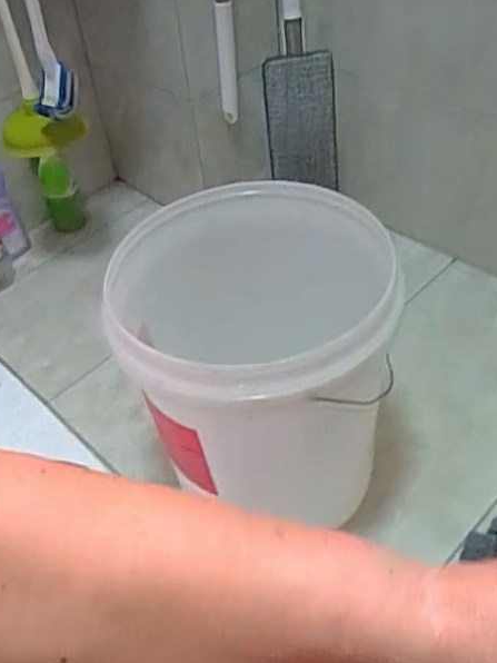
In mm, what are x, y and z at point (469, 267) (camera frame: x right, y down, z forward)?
(407, -119, 1270)

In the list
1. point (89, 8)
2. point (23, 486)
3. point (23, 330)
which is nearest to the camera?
point (23, 486)

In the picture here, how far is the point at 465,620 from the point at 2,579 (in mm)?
185

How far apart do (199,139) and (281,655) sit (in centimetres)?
111.4

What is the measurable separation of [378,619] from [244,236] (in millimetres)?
607

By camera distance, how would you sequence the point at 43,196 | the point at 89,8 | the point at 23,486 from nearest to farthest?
the point at 23,486 → the point at 89,8 → the point at 43,196

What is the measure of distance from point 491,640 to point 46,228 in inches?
47.62

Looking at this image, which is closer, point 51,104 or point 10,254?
point 51,104

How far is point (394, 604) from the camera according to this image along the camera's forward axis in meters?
0.273

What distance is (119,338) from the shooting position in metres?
0.634

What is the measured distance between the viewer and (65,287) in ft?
3.963

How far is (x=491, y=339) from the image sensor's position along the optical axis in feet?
3.871

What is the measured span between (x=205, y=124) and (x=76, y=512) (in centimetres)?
105.2

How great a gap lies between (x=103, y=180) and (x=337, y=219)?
2.410ft

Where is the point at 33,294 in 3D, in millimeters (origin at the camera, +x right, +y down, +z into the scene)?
(-389, -68, 1214)

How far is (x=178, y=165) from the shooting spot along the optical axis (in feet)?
4.294

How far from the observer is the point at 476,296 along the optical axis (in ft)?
4.051

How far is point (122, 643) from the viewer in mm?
286

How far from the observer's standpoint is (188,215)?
0.832 m

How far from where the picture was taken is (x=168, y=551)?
0.941 ft

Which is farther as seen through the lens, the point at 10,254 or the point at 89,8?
the point at 10,254

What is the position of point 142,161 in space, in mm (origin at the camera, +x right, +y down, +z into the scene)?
(-207, -332, 1310)

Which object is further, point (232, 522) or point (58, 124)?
point (58, 124)
